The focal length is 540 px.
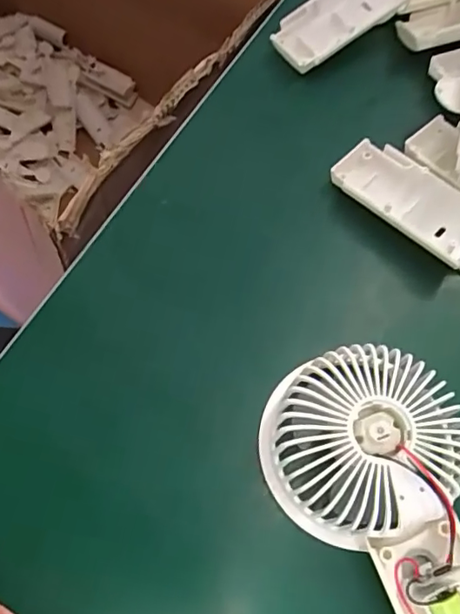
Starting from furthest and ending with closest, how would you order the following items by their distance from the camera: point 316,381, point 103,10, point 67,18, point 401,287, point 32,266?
point 67,18 → point 103,10 → point 32,266 → point 401,287 → point 316,381

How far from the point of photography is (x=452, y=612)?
20.4cm

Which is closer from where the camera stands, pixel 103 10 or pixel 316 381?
pixel 316 381

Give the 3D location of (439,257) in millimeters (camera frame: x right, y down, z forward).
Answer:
(109, -26, 281)

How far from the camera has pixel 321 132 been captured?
32.2 cm

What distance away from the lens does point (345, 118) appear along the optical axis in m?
0.330

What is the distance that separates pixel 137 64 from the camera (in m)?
0.850

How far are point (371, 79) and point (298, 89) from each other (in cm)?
4.8

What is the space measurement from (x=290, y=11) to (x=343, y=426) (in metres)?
0.276

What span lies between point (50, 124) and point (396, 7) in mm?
726

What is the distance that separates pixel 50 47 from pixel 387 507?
99.0 cm

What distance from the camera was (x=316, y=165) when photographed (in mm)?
317

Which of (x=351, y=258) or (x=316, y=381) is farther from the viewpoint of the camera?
(x=351, y=258)

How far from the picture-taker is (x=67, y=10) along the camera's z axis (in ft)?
2.717

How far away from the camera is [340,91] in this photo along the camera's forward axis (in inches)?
13.32

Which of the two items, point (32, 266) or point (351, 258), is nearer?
point (351, 258)

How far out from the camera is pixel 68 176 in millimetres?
884

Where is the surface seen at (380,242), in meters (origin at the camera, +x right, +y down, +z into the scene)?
(0.085, -0.036, 0.305)

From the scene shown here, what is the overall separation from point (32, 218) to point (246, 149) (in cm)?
20.1

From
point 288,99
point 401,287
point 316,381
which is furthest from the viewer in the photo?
point 288,99

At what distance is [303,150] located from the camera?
0.320 meters

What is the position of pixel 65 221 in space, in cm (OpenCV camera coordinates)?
(-12.4, -6.4, 40.4)

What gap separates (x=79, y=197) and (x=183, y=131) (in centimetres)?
12.4
